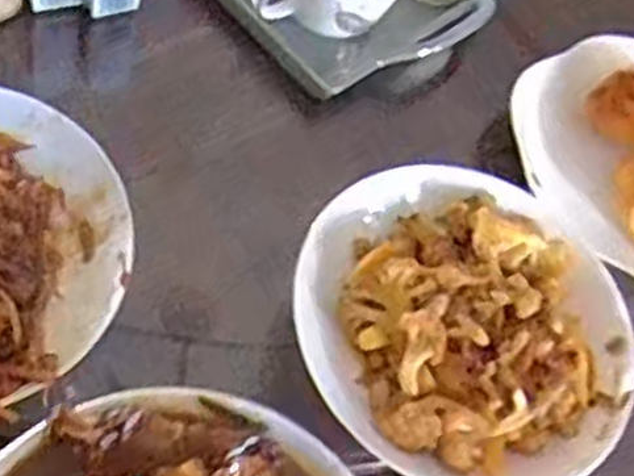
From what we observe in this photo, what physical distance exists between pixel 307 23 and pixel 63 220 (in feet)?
0.738

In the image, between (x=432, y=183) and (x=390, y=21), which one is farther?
(x=390, y=21)

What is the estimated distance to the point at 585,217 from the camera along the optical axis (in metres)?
0.620

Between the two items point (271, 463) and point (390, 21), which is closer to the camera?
point (271, 463)

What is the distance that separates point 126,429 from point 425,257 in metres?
0.240

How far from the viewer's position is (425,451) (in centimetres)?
51.1

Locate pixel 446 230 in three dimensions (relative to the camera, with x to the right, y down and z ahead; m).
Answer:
(0.079, -0.005, 0.576)

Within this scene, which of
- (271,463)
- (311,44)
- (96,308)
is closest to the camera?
(271,463)

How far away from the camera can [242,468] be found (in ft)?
1.293

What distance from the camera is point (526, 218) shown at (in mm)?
588

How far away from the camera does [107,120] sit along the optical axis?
0.681 m

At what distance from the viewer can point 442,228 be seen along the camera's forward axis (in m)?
0.577

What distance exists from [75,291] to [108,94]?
8.42 inches

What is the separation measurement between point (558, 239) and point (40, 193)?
12.27 inches

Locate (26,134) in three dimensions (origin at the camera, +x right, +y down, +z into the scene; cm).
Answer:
(-17.1, -6.1, 53.5)

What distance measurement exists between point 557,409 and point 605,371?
0.145 feet

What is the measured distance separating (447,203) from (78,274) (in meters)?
0.228

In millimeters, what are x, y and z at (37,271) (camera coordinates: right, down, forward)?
(-159, 19, 519)

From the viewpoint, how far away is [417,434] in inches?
20.01

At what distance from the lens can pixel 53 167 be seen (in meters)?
0.540

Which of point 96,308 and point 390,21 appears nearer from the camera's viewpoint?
point 96,308

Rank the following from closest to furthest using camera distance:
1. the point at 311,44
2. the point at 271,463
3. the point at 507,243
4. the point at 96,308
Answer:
the point at 271,463
the point at 96,308
the point at 507,243
the point at 311,44

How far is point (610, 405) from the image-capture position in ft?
1.782
